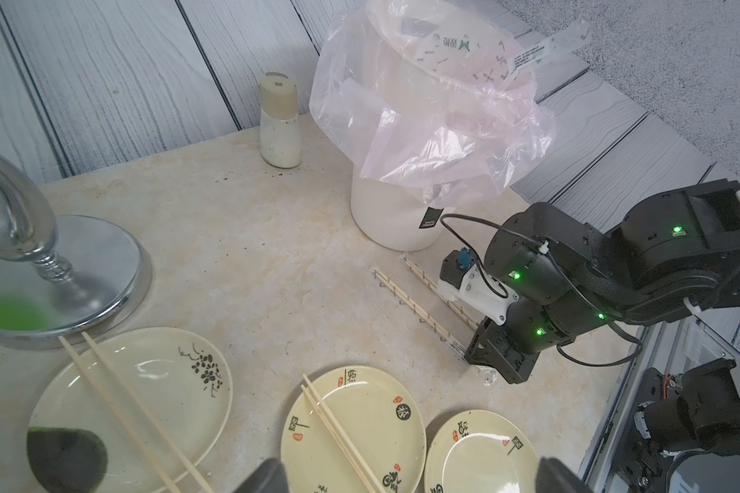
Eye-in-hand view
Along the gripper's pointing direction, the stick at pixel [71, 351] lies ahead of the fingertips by 17.4 cm.
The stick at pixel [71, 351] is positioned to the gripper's left.
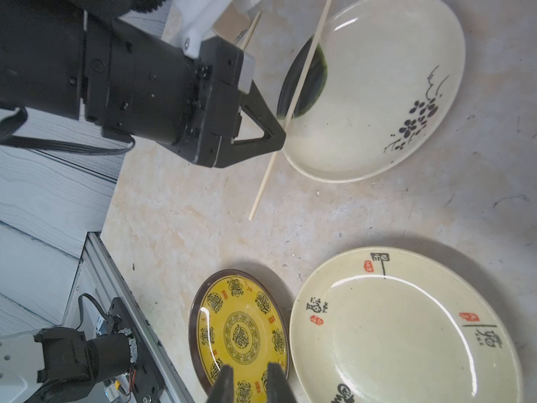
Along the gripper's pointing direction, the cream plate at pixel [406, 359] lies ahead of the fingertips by 6.5 cm.
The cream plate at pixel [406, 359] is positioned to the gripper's right.
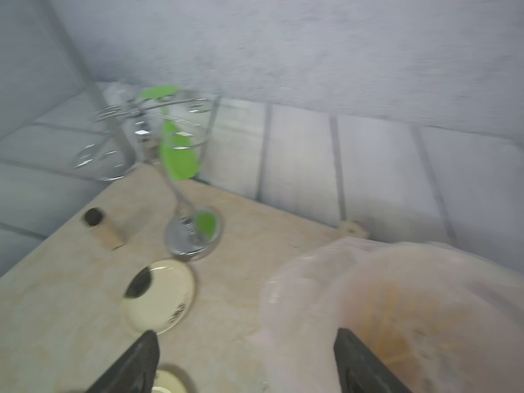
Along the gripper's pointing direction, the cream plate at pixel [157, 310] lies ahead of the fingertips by 25.4 cm.
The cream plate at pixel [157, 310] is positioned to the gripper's left.
